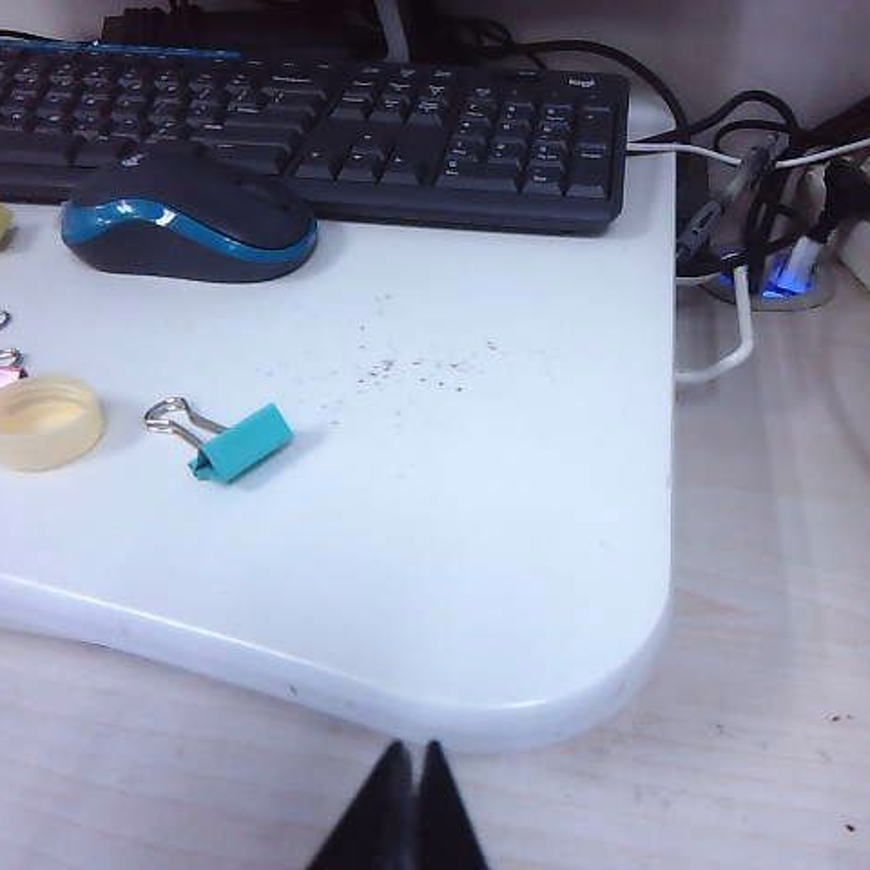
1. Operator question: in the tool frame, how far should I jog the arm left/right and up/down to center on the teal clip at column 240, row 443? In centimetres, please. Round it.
Left: 7 cm, then down: 4 cm.
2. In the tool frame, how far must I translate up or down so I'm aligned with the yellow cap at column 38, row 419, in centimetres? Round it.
Down: 4 cm.
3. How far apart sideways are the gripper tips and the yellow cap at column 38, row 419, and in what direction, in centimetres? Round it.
Left: 13 cm.
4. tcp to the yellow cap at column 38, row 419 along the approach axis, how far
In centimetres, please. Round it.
15 cm.
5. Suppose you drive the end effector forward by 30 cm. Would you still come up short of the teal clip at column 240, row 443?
No.
